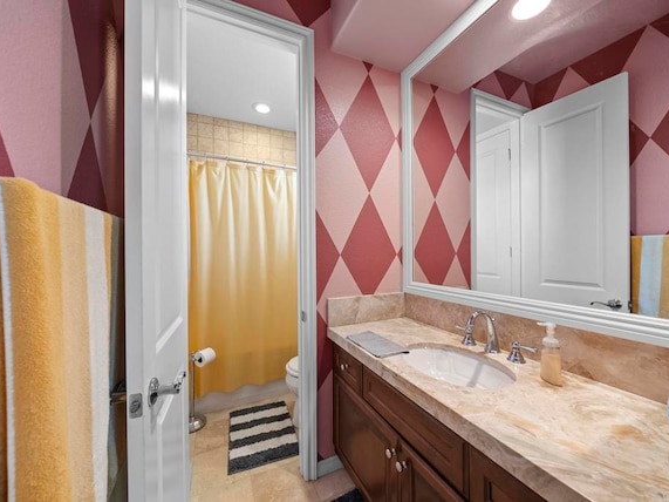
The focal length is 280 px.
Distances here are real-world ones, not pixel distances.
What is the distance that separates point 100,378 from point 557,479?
2.89 feet

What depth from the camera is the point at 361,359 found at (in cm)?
115

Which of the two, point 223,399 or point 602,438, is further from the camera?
point 223,399

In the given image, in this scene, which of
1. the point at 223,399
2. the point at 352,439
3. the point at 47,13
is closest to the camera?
the point at 47,13

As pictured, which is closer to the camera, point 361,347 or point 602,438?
point 602,438

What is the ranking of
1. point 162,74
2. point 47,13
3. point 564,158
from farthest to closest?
point 564,158
point 162,74
point 47,13

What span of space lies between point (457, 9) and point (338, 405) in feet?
6.51

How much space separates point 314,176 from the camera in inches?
56.8

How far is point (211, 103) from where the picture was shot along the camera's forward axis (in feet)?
7.19

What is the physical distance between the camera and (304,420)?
4.76ft

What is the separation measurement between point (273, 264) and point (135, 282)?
1.94 meters

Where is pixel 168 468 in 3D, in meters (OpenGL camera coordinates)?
(-0.46, -0.60, -0.76)

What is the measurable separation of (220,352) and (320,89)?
2027 mm

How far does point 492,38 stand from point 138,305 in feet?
5.43

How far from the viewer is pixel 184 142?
41.3 inches

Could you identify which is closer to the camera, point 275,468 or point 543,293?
point 543,293

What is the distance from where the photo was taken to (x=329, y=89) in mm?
1501

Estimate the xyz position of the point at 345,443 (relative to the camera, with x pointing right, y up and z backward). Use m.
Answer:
(0.05, -0.96, -1.38)

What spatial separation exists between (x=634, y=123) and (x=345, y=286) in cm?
123

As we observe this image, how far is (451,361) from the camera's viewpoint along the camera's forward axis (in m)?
1.19

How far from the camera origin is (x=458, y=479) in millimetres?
721

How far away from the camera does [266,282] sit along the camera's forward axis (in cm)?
244

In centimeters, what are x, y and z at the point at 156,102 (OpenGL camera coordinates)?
(-44, 36, -68)
